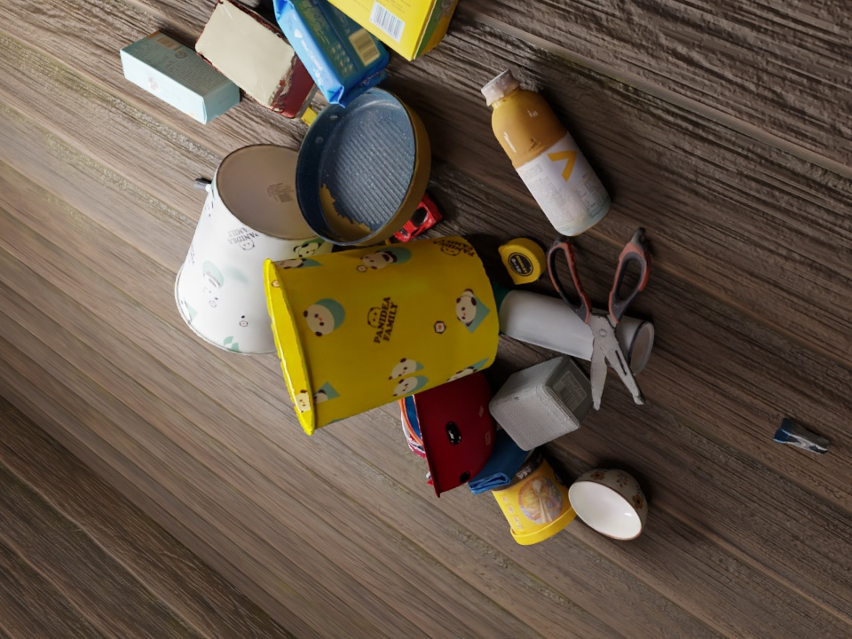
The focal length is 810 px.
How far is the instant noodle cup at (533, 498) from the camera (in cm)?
126.4
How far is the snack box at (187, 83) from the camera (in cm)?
120.1
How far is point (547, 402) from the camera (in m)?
1.08
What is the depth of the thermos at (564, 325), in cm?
103.2
